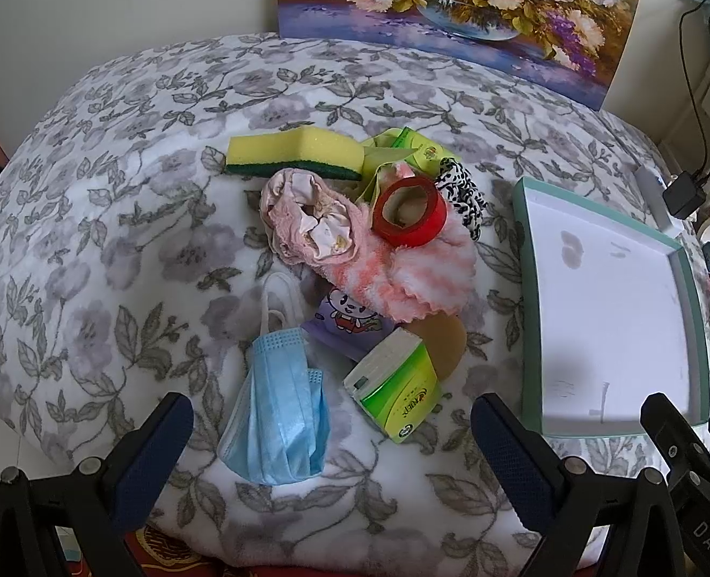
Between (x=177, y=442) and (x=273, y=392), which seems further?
(x=273, y=392)

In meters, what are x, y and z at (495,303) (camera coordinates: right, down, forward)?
(0.115, 0.012, 0.254)

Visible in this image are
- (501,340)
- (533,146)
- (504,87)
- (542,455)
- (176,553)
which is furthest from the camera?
(504,87)

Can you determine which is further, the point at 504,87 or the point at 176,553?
the point at 504,87

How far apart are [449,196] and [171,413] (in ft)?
0.762

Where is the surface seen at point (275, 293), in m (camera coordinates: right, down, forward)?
(-0.060, 0.004, 0.246)

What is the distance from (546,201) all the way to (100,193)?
0.489 metres

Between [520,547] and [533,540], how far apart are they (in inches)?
0.47

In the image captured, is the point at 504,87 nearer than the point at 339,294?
No

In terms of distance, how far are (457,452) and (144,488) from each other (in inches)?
7.88

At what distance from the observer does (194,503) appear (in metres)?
0.175

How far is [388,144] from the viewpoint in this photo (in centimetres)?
31.2

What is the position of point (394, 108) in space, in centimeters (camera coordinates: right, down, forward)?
(5.1, -21.5, 35.1)

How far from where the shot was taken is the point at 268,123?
0.331 m

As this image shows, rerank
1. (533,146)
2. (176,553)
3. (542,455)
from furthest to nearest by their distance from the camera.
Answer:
(533,146)
(176,553)
(542,455)

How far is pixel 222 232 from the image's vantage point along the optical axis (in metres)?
0.268

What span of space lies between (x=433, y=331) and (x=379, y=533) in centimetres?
14.5

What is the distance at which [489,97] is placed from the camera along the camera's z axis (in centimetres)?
38.1

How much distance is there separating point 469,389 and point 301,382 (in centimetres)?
12.5

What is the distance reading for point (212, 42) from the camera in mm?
445

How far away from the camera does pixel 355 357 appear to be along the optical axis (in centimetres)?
20.1

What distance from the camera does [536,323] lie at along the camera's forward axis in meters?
0.219

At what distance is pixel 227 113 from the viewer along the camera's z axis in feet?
1.121
